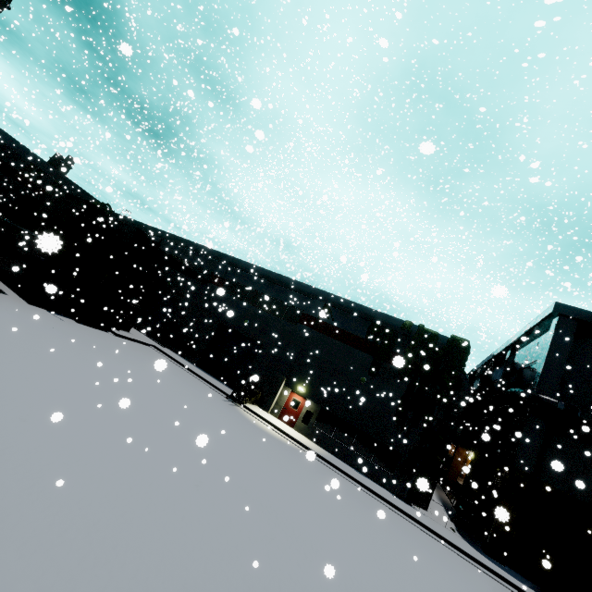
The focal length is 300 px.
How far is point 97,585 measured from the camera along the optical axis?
15.0ft

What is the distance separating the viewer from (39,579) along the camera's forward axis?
13.9ft

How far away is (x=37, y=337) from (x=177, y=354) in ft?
47.1

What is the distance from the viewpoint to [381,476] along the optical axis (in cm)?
1928

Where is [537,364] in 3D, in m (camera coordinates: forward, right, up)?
(21.31, 17.42, -4.96)

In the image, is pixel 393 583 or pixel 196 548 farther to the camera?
pixel 393 583

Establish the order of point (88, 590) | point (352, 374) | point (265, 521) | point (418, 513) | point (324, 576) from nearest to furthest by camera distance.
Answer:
point (88, 590) < point (324, 576) < point (265, 521) < point (418, 513) < point (352, 374)

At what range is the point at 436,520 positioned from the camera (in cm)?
1791

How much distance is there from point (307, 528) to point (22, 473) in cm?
795

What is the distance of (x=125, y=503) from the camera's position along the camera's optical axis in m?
6.52

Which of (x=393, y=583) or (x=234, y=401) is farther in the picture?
(x=234, y=401)

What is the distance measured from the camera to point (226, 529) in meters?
7.44

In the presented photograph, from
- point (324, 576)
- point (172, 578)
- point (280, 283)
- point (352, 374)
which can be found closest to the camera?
point (172, 578)

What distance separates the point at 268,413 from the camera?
75.3 feet

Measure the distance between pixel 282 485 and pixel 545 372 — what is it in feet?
58.0

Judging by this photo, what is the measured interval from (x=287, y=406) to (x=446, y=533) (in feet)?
39.5

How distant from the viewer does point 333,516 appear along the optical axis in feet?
37.7

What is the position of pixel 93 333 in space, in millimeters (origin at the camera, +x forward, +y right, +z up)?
(20172, -13774, -2553)

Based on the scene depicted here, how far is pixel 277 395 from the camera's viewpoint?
2341cm

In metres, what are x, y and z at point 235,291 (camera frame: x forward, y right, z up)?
(28.91, -5.92, 0.41)

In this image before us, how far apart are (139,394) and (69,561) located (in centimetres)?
943

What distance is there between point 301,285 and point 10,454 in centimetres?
2167

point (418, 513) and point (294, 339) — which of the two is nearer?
point (418, 513)
